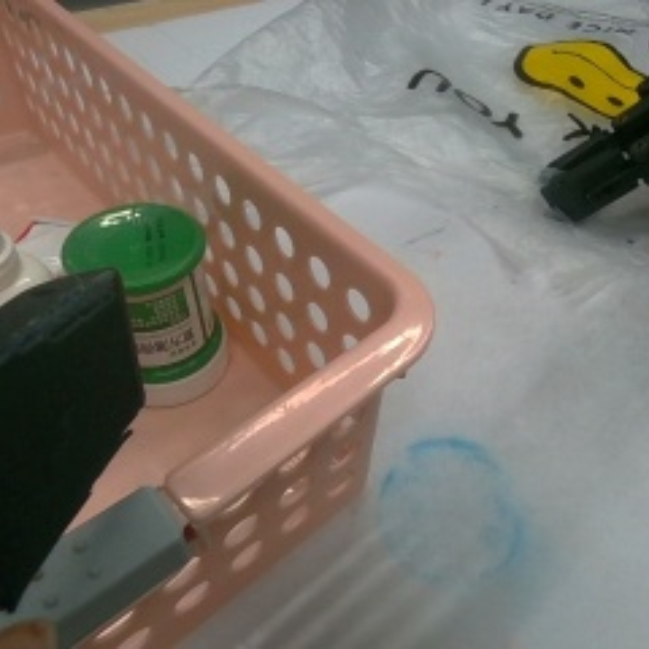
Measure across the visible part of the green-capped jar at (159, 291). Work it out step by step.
True size ≈ 6.4 cm
Edges: (108, 208), (214, 381)
Size in pixels = √((214 − 108)² + (381 − 208)²) = 203 px
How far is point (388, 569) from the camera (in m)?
0.170
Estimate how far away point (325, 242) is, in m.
0.143
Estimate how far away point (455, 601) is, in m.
0.166
